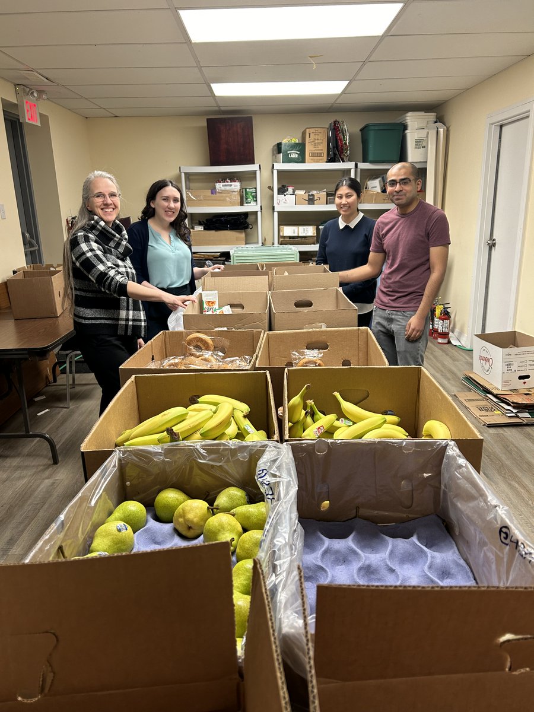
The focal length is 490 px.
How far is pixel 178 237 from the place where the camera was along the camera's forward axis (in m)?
2.89

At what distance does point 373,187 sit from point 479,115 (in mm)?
1419

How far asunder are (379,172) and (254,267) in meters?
3.35

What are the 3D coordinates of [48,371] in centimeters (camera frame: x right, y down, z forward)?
(-191, 13, 424)

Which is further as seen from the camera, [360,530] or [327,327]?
[327,327]

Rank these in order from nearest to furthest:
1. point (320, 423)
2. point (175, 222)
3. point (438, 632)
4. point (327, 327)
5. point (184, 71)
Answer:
point (438, 632) → point (320, 423) → point (327, 327) → point (175, 222) → point (184, 71)

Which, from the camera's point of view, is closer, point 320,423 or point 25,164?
point 320,423

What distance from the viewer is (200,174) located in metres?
6.33

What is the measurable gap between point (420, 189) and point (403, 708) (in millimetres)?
2588

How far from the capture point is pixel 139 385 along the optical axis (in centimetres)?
158

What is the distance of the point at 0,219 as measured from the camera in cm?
402

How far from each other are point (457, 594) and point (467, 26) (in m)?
3.51

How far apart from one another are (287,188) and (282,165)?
0.95 feet

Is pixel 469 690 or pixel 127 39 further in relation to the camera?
pixel 127 39

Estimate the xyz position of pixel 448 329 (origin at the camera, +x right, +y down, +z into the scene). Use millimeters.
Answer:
(2039, -296, 5445)

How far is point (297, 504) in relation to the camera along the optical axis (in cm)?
117

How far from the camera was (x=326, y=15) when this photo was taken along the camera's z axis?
9.24 feet

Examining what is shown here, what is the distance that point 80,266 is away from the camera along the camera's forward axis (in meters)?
2.24

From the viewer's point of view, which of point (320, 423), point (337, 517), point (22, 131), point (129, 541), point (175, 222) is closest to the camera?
point (129, 541)

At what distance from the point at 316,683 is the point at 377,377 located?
109 cm

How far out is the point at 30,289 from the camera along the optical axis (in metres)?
3.41

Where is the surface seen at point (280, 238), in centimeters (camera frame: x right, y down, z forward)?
(17, -150, 618)

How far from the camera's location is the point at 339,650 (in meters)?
0.61
